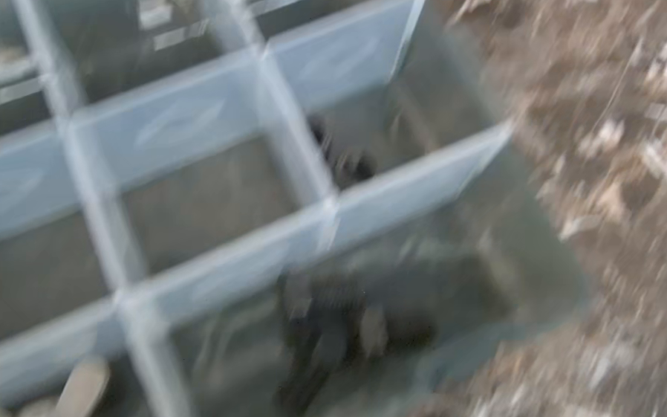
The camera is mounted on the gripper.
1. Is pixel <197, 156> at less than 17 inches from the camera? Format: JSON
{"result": true}
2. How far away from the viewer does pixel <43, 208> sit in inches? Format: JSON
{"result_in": 8}
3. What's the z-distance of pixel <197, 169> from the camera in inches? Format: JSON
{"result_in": 9}
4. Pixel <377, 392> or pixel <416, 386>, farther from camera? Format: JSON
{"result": "pixel <377, 392>"}
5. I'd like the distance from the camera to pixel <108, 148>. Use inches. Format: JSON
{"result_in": 8}
